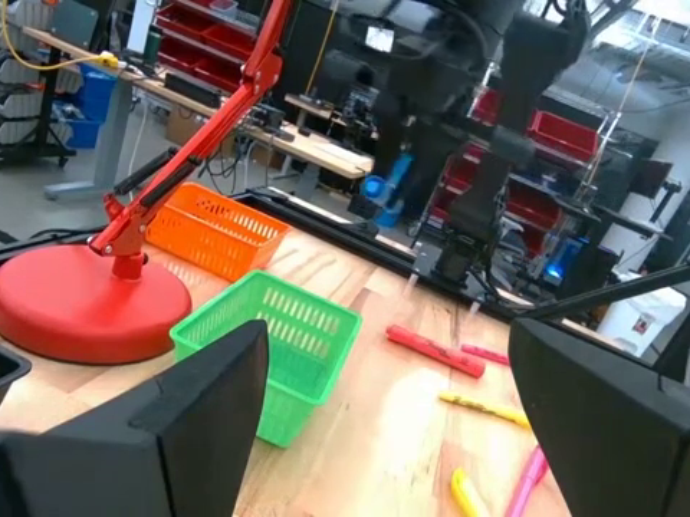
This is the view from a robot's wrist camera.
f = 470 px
the green bin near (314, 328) observed depth = 17.3 inches
the green bin horizontal side vs hand = left
gripper centering move for the pink highlighter near (535, 471) = right by 5.9 inches; down by 10.1 inches
forward reach from the fingertips to the pink highlighter near (535, 471) = 8.8 inches
